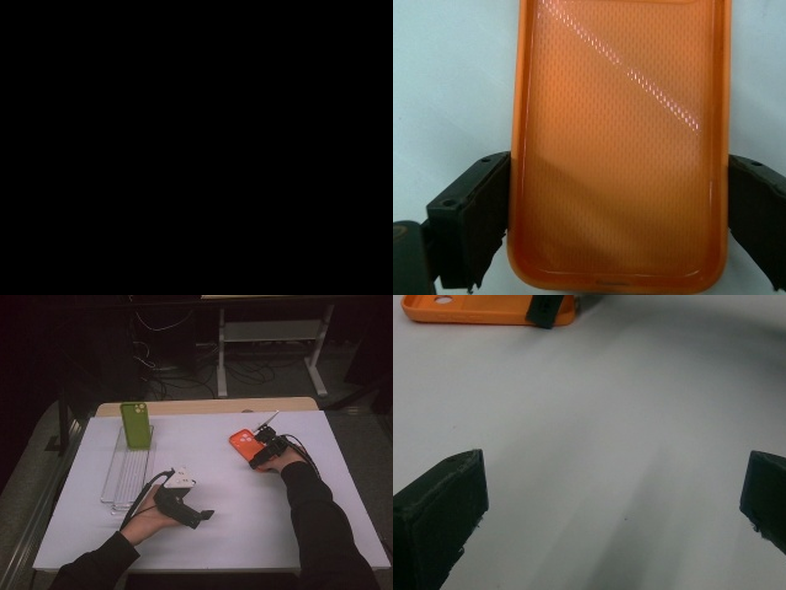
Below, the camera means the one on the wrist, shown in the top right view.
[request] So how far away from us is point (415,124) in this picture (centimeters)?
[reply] 10cm.
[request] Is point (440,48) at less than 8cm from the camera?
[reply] No.
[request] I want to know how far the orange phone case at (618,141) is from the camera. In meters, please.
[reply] 0.09m.
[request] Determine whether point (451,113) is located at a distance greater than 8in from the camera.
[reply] No.
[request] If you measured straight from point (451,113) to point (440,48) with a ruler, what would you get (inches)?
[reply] 1in.
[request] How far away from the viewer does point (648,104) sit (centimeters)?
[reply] 9cm.
